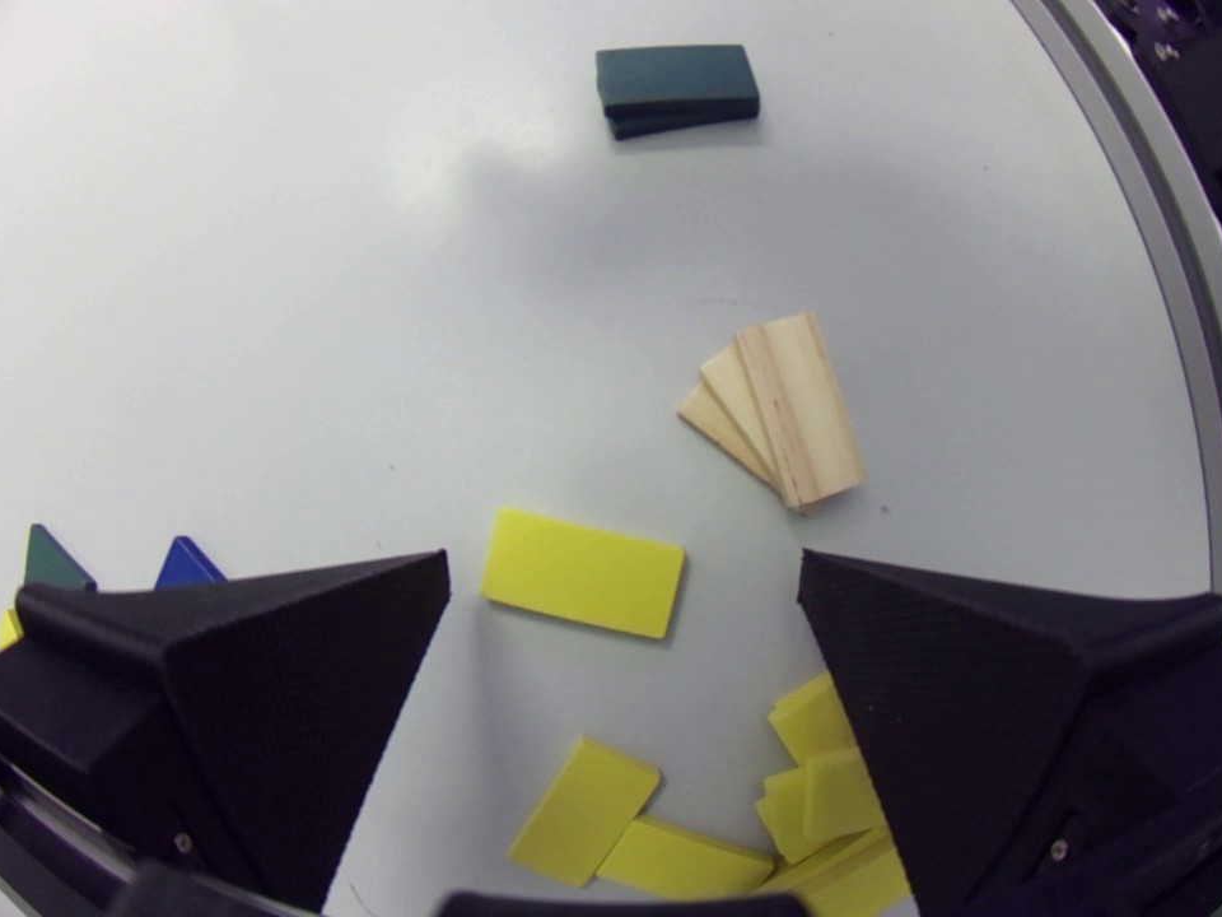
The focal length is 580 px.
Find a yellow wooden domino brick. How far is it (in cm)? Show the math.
Location: (569, 571)
Opposite edges: (488, 552), (675, 595)
Size in the image = √((675 - 488)² + (595 - 552)²) = 192 px
Physical size ≈ 4.2 cm
Distance from the camera = focal length × physical size / size in the image = 580 × 4.2 / 192 = 12.7 cm
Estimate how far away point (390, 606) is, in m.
0.085
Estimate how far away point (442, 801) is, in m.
0.119
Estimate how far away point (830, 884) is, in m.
0.093
